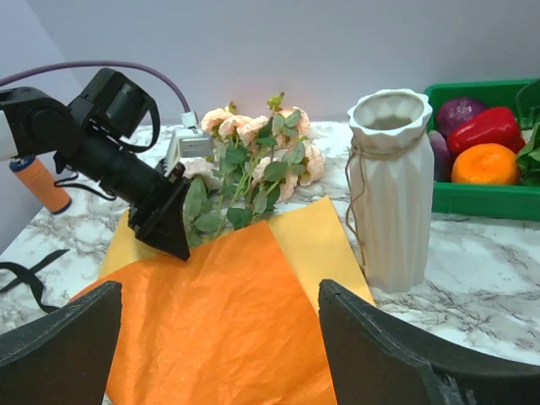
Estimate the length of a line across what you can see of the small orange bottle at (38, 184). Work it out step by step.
Physical span ~ 5.2 cm
Opposite edges: (31, 191), (50, 174)
Span in the image = sqrt((50 - 31)**2 + (191 - 174)**2) = 25 px
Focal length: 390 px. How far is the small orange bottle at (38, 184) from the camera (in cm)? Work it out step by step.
Distance = focal length * physical span / span in the image = 390 * 5.2 / 25 = 81.1 cm
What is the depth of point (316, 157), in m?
0.63
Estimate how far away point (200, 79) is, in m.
0.82
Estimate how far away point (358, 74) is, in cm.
68.0
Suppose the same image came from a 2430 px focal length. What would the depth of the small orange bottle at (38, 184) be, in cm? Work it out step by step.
Distance = focal length * physical span / span in the image = 2430 * 5.2 / 25 = 505.4 cm
